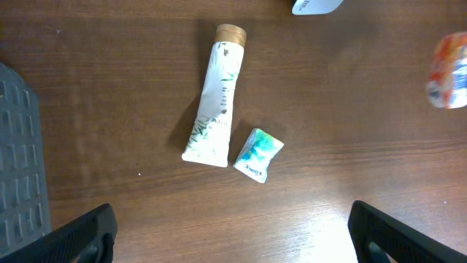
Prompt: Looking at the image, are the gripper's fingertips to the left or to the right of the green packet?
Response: Left.

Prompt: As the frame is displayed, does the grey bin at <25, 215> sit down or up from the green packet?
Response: Down.

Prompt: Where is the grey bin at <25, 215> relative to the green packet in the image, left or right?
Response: Left.

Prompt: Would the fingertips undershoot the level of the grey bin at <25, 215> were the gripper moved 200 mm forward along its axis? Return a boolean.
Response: False

